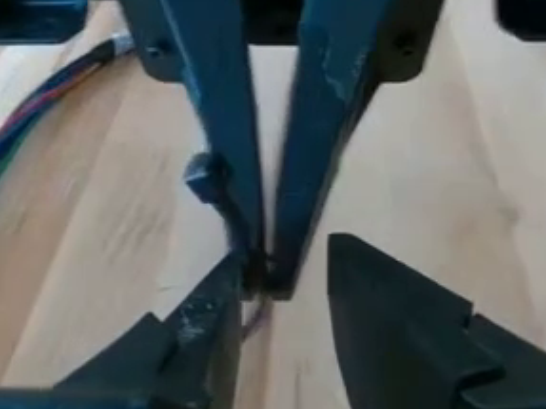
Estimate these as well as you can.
Input: Kindly provide the distance between point <487, 69> and point <375, 105>.
A. 0.022 m
B. 0.040 m
C. 0.133 m
D. 0.073 m
Output: D
Input: What's the depth of point <162, 368> in this frame?
A. 0.039 m
B. 0.061 m
Output: B
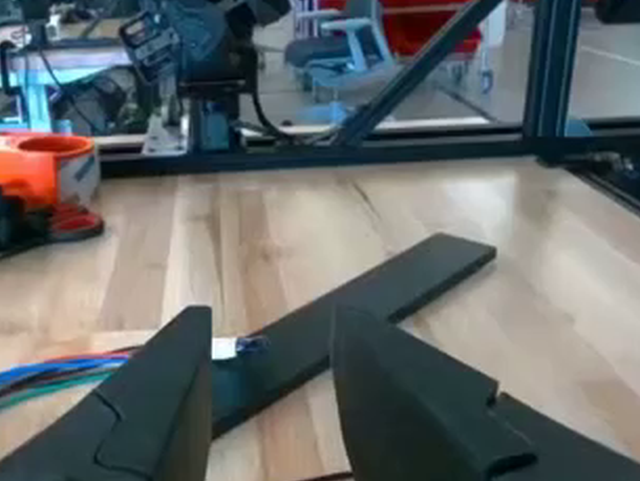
Input: Kindly provide the distance between point <1, 57> and point <573, 314>.
A. 3.174 m
B. 0.816 m
C. 1.283 m
D. 2.018 m
Output: D
Input: What's the depth of point <573, 314> in this frame?
A. 0.247 m
B. 0.900 m
C. 0.129 m
D. 0.471 m
Output: D
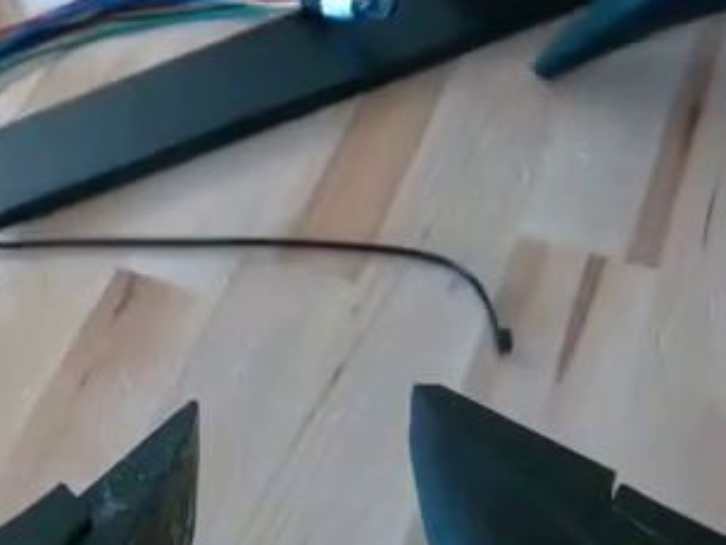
Input: Kindly provide the distance between point <427, 167> and point <220, 74>.
A. 0.096 m
B. 0.055 m
Output: A
Input: What's the depth of point <427, 167> in this frame?
A. 0.451 m
B. 0.288 m
Output: B
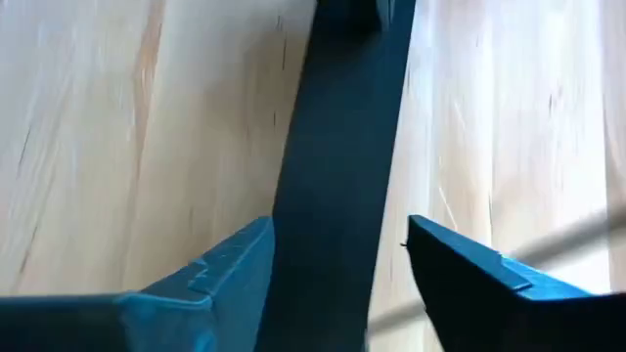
Input: Kindly provide the distance between point <212, 199> and point <88, 46>.
A. 0.167 m
B. 0.115 m
C. 0.079 m
D. 0.243 m
Output: B
Input: What's the depth of point <408, 76> in this frame?
A. 0.337 m
B. 0.910 m
C. 0.206 m
D. 0.554 m
Output: C
